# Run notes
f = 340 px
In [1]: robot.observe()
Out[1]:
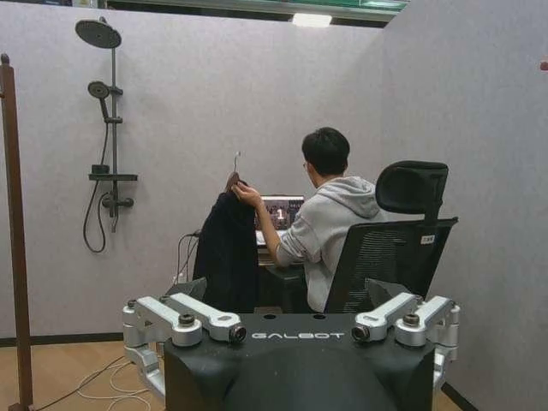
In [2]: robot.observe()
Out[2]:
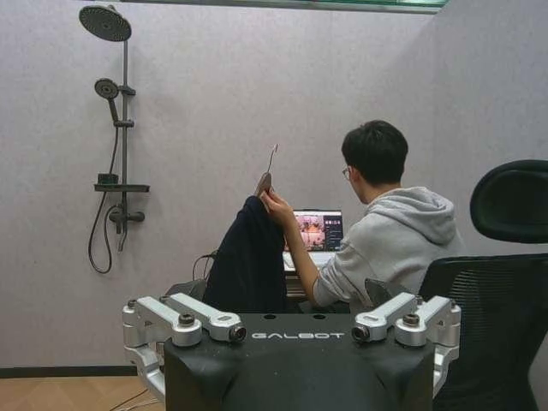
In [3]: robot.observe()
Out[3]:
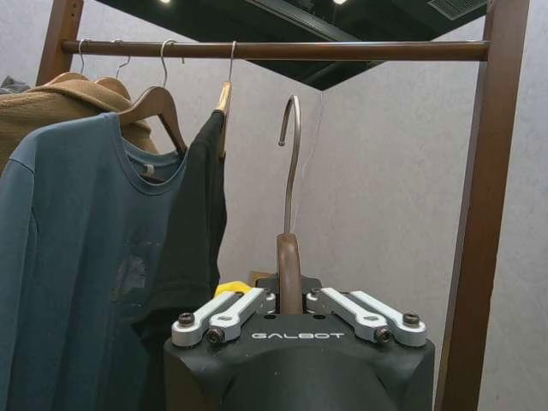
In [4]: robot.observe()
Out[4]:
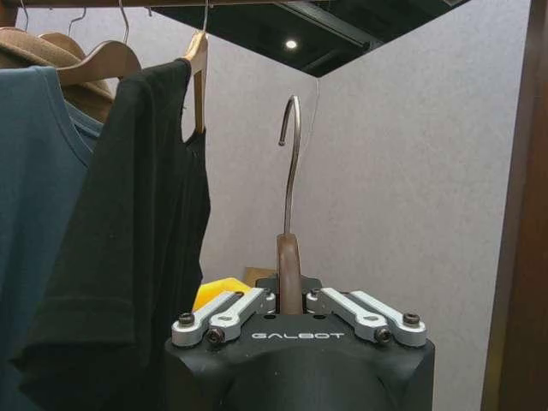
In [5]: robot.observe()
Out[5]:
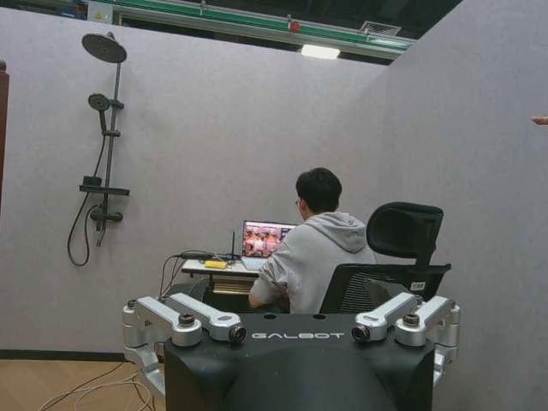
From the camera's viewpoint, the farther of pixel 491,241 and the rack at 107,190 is the rack at 107,190.
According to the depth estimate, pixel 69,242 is 2.09 m from the camera.
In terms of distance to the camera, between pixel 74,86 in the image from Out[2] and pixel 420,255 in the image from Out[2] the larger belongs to pixel 74,86 in the image from Out[2].
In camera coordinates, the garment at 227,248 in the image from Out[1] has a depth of 1.25 m.
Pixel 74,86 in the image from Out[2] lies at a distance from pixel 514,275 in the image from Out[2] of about 2.17 m.
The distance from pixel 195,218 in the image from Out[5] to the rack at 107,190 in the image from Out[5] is 0.55 m.
